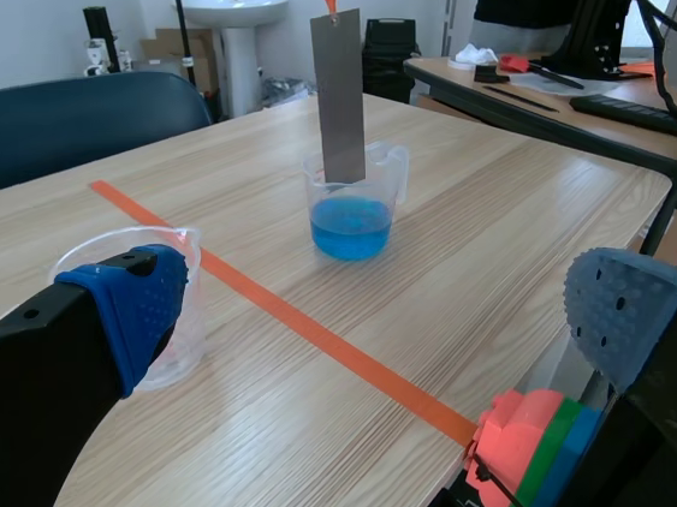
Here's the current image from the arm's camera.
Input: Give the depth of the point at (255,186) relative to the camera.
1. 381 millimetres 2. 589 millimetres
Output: 2. 589 millimetres
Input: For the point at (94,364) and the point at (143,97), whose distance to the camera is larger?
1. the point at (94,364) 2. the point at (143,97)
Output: 2. the point at (143,97)
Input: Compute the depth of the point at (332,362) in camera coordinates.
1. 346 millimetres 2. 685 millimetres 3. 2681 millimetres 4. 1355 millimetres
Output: 1. 346 millimetres
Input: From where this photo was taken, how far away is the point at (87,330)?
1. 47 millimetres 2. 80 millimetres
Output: 2. 80 millimetres
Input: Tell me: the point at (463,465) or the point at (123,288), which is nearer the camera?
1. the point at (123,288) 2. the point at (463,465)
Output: 1. the point at (123,288)
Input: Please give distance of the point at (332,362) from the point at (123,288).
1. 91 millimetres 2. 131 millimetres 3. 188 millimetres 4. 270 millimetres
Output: 4. 270 millimetres
